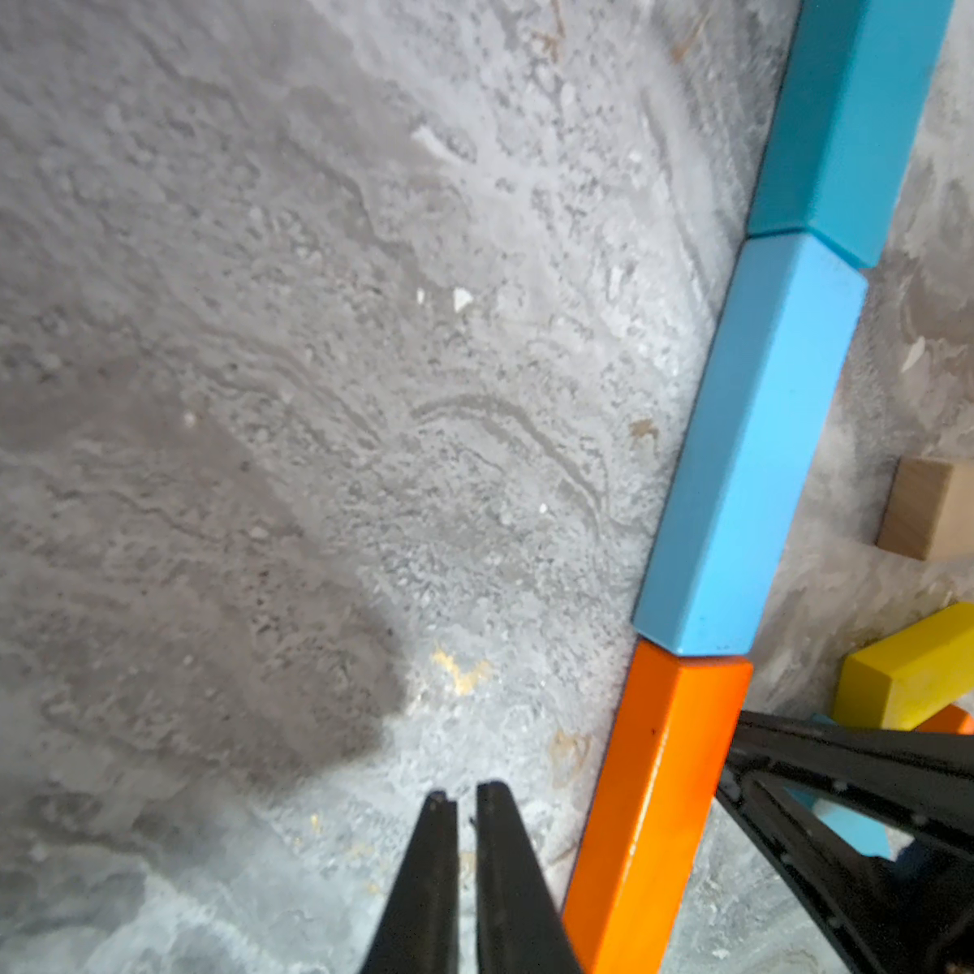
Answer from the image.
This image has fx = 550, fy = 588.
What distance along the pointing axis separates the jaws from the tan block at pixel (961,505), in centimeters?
9 cm
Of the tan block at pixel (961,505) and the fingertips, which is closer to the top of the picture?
the tan block at pixel (961,505)
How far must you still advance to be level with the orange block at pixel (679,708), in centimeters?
3 cm
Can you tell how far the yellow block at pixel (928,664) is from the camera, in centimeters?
19 cm
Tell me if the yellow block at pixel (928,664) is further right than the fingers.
yep
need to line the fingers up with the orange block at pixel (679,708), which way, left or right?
right
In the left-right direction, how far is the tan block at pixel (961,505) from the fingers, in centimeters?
right 16 cm
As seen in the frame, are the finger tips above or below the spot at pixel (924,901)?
above
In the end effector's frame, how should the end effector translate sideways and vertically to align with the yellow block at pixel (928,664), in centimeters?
right 16 cm, down 5 cm
